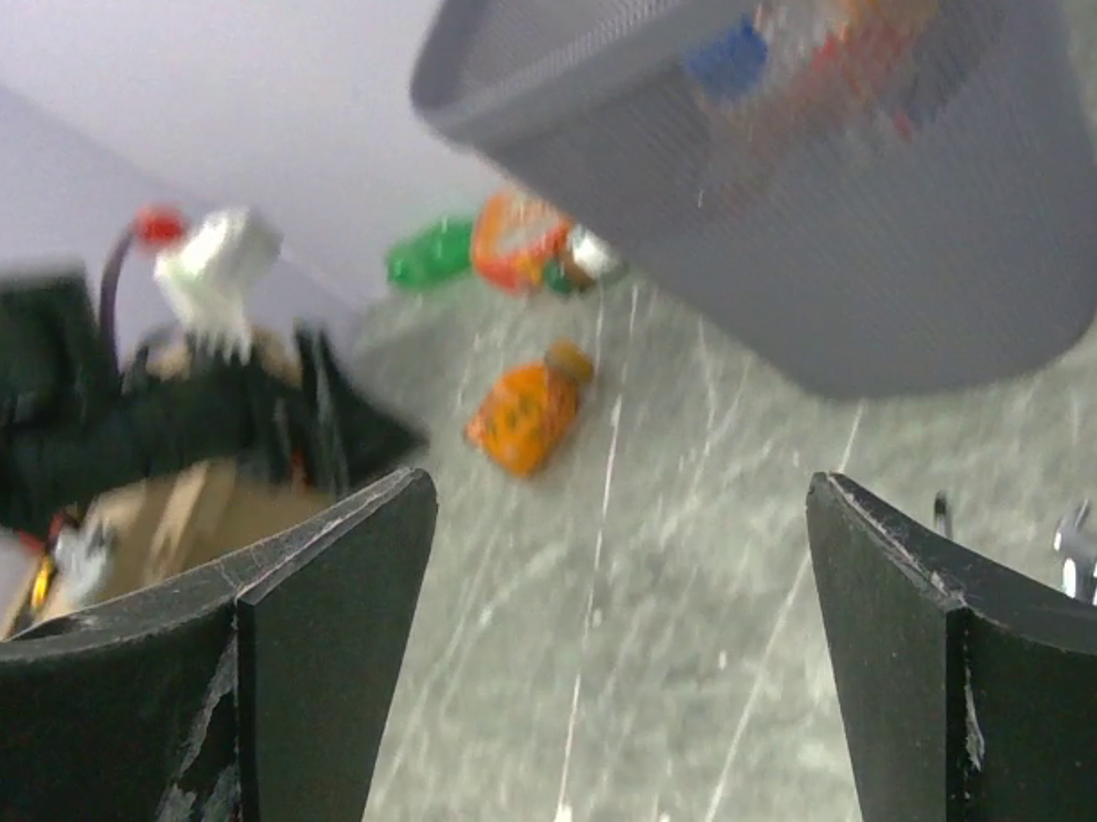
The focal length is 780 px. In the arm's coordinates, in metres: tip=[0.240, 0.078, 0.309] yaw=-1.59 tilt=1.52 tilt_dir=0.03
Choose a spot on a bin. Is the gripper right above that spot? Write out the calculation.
Bin: pixel (830, 166)
Spot straight below the gripper: (1070, 747)
Offset right in the image ≈ 0.022 m (as if seen from straight overhead; perspective puts the point's pixel left of the landing spot)
Offset up in the image ≈ 0.165 m
Image right, in the arm's axes = (cos(yaw), sin(yaw)) = (cos(-1.59), sin(-1.59)) = (-0.019, -1.000)
Image up, in the arm's axes = (-sin(yaw), cos(yaw)) = (1.000, -0.019)
Move = offset right × image right + offset up × image up = 0.022 × (-0.019, -1.000) + 0.165 × (1.000, -0.019) = (0.165, -0.025) m
Target = tip + move = (0.240, 0.078) + (0.165, -0.025) = (0.405, 0.053) m
Distance to move = √(0.165² + (-0.025)²) = 0.167 m
Lined up (within 0.02 m)? 0.167 ≥ 0.02, so no
